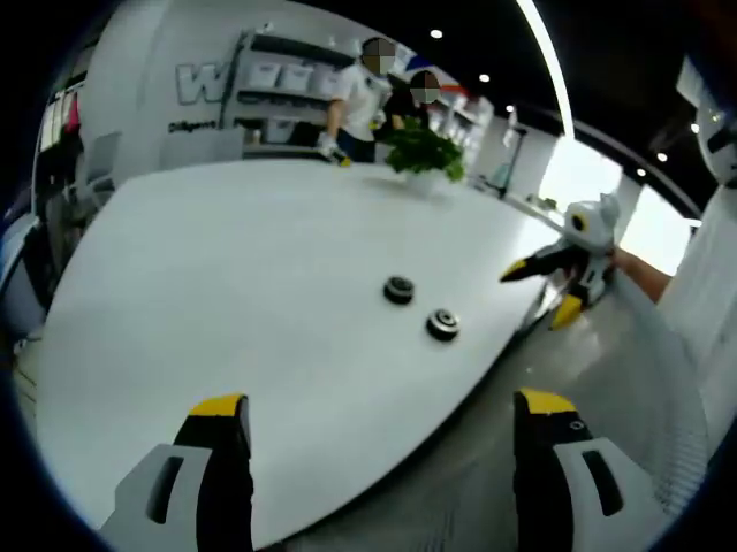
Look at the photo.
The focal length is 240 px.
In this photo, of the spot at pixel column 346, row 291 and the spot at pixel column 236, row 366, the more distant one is the spot at pixel column 346, row 291.
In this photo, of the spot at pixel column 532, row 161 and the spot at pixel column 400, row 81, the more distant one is the spot at pixel column 532, row 161.
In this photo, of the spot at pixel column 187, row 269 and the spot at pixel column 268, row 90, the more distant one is the spot at pixel column 268, row 90.
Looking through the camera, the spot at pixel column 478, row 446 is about 18.0 centimetres away.
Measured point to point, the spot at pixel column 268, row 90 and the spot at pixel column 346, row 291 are 209.7 centimetres apart.
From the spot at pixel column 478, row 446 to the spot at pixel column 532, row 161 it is 555.5 centimetres.
